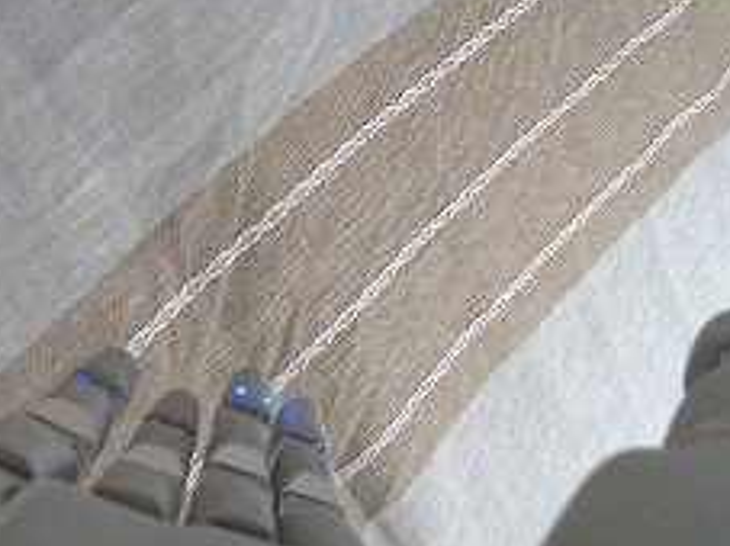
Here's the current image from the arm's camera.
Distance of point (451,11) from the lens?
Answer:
731 millimeters.
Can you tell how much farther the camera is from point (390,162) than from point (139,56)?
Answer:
118 millimeters.
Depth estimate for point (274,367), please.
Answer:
619 millimeters.
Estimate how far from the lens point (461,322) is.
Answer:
727 millimeters.
